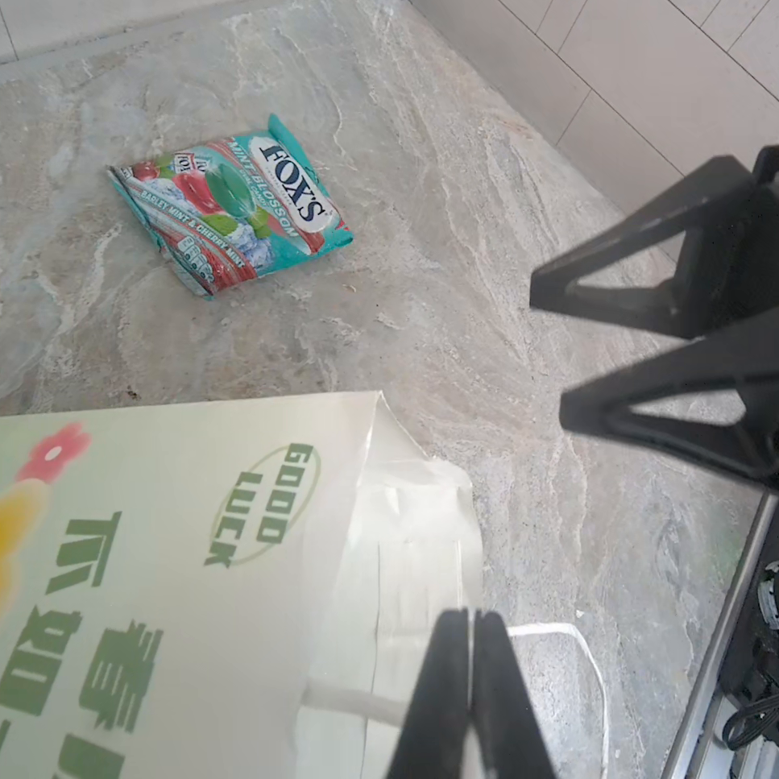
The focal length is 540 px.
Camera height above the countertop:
39.2 cm
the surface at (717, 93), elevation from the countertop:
13.3 cm
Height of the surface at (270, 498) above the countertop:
23.9 cm
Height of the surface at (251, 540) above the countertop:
24.0 cm
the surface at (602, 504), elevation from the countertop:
0.0 cm
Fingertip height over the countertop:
29.2 cm
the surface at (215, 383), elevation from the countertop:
0.0 cm
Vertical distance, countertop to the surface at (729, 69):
15.7 cm
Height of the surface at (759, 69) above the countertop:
17.5 cm
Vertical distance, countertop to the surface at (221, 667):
24.6 cm
